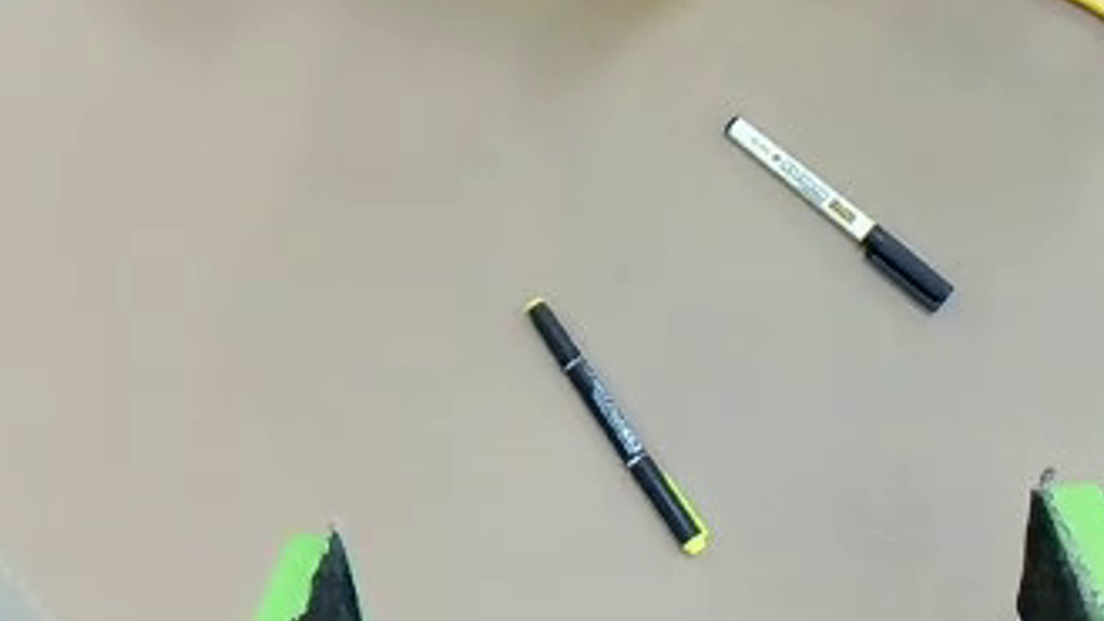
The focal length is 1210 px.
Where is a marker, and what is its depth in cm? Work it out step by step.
Location: (870, 236)
Endpoints: (733, 118), (943, 301)
Size in the image = √((943 - 733)² + (301 - 118)²) = 279 px
Actual size ≈ 13.7 cm
Distance from the camera = focal length · actual size / size in the image = 1210 · 13.7 / 279 = 59.4 cm
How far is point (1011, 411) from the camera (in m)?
0.553
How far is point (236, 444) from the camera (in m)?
0.512
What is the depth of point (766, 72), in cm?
62.2
